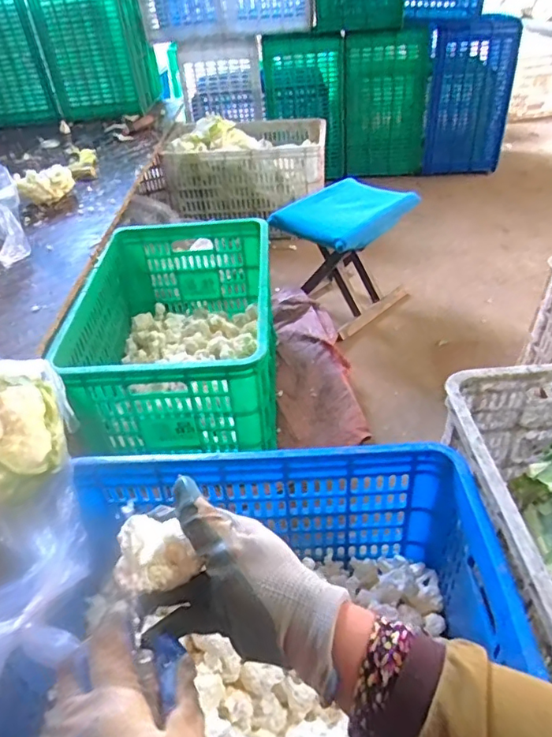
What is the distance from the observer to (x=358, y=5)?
6.554 feet

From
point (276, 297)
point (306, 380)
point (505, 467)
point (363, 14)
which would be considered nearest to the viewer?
point (505, 467)

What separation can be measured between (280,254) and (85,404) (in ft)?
3.486

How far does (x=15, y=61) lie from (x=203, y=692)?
6.705 feet

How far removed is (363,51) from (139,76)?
867mm

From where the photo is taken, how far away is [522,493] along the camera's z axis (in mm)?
834

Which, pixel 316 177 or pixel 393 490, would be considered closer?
pixel 393 490

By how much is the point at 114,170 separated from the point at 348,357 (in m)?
0.854

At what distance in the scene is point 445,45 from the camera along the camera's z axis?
82.14 inches

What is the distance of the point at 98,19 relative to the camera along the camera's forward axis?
5.854ft

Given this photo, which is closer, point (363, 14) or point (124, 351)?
point (124, 351)

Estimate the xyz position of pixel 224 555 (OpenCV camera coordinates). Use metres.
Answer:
(-0.033, 0.118, 0.345)

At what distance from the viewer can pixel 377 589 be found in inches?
29.26

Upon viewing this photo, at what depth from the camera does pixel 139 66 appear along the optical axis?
6.313ft

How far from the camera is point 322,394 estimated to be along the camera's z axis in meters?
1.142

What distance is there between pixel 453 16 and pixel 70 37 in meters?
1.388

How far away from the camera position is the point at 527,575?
532mm

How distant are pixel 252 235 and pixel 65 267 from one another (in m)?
0.412

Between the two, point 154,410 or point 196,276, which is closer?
point 154,410

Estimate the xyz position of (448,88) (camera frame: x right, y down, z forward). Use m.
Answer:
(0.695, -1.127, 2.193)

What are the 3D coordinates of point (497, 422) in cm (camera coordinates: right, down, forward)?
(33.0, 8.1, 81.3)

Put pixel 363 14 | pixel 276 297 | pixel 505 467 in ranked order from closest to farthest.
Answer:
pixel 505 467 < pixel 276 297 < pixel 363 14

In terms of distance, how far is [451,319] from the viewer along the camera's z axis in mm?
1421
